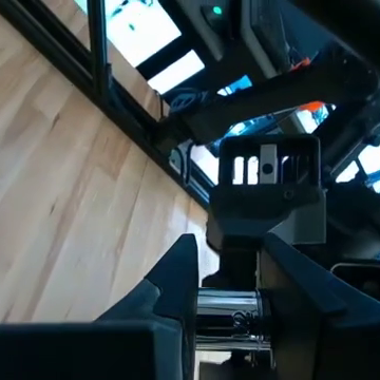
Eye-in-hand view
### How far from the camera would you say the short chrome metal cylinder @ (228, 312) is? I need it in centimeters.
9.1 cm.

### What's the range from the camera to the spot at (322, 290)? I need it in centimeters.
6.7 cm.

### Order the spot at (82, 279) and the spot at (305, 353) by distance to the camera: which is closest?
The spot at (305, 353).

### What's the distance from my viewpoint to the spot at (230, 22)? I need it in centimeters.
86.7 cm.

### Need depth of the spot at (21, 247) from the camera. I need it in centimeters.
37.6 cm.

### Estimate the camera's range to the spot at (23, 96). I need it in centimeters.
45.8 cm.

